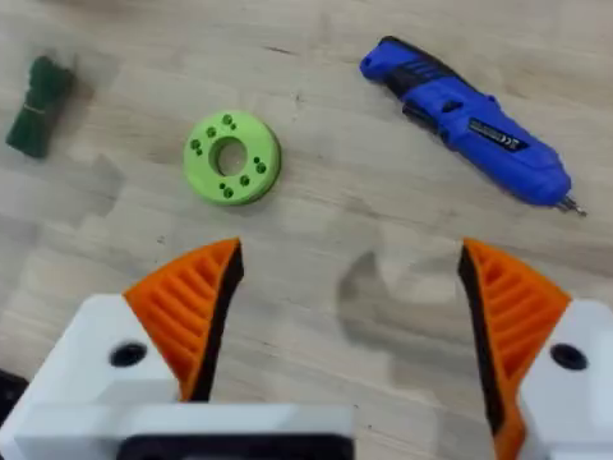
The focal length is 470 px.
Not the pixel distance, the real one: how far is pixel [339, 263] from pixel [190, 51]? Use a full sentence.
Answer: Going straight from pixel [339, 263] to pixel [190, 51] covers 0.255 metres.
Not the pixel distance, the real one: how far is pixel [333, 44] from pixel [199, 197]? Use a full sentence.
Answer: Going straight from pixel [333, 44] to pixel [199, 197] covers 0.192 metres.
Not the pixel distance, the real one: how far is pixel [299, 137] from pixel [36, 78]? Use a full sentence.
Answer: Going straight from pixel [299, 137] to pixel [36, 78] covers 0.265 metres.
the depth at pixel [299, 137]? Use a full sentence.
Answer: The estimated depth of pixel [299, 137] from the camera is 0.435 metres.
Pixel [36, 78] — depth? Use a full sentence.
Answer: From the viewpoint of this photo, pixel [36, 78] is 0.469 metres away.
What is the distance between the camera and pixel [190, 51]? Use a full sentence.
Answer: The depth of pixel [190, 51] is 0.465 metres.
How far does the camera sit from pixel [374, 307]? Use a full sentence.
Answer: The camera sees pixel [374, 307] at a depth of 0.410 metres.
